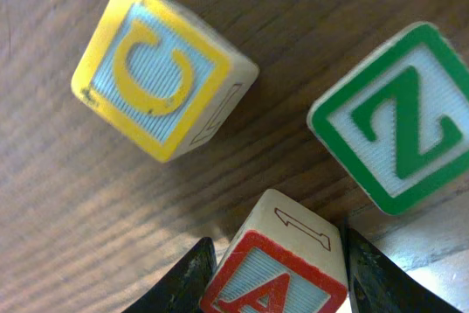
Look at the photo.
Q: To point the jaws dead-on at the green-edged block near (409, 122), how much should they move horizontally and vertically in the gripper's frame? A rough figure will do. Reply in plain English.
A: To line the gripper up with the green-edged block near (409, 122), it should move 28 mm to the right and 54 mm up.
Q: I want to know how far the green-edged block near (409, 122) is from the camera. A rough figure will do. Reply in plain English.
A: The green-edged block near (409, 122) is at a depth of 56 mm.
